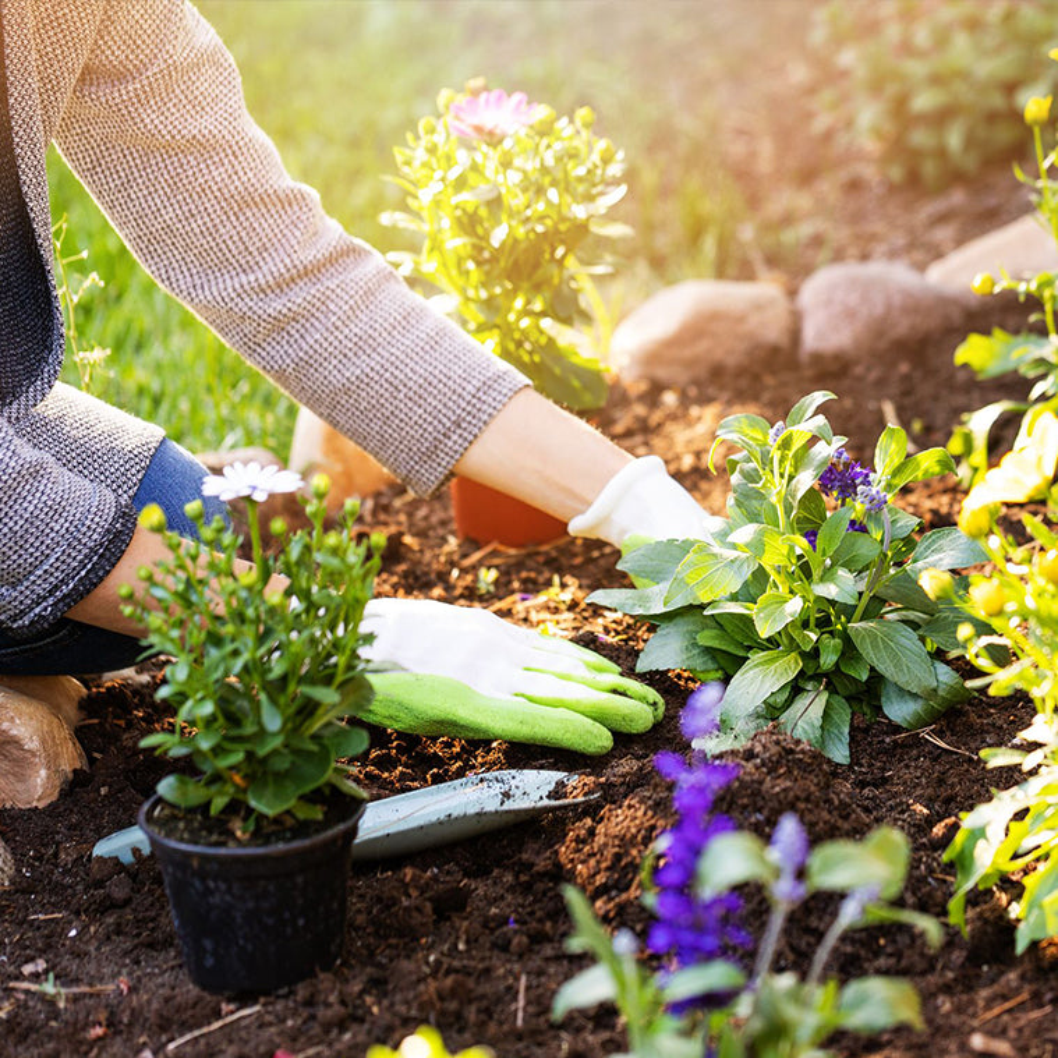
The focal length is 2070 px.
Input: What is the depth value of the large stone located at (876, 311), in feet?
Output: 6.6 ft.
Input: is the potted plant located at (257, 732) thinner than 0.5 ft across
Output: Yes.
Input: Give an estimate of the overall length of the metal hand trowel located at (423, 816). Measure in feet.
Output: 1.0 ft.
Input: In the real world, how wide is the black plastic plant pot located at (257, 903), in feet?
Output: 0.3 ft.
